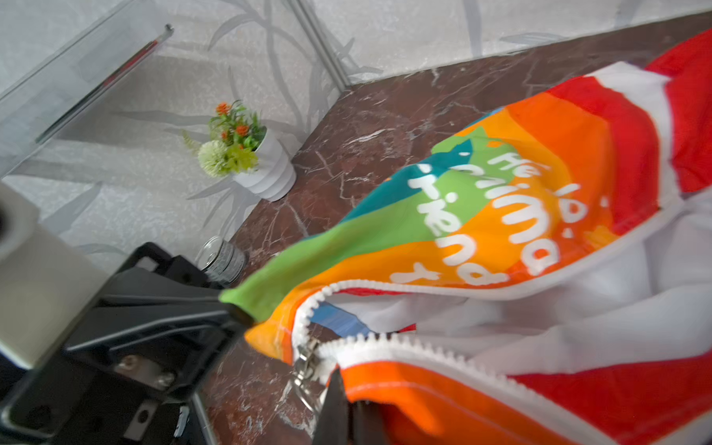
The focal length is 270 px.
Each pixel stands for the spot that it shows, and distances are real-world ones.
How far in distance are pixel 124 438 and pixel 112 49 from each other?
0.62m

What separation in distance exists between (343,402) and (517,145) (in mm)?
280

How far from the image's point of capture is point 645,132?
8.68 inches

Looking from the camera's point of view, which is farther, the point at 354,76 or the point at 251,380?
the point at 354,76

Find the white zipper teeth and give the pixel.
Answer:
[428,346]

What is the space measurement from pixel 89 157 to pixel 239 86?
0.33 meters

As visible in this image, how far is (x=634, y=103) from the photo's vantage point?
0.786 ft

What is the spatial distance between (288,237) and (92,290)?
0.36 metres

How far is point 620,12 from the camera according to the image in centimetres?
38.9

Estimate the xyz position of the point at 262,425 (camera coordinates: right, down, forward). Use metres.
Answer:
(-0.115, 0.233, 0.316)

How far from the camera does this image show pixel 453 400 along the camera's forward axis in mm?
77

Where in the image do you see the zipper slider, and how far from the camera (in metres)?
(305,359), 0.097 metres

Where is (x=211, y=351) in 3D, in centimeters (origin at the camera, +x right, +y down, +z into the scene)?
(-7.6, 6.3, 13.4)

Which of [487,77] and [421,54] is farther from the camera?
[421,54]

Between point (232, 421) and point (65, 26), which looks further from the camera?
point (65, 26)

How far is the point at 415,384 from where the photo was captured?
0.07m

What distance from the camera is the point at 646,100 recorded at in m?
0.24

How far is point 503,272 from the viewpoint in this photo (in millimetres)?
185

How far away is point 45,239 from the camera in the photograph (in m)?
0.12
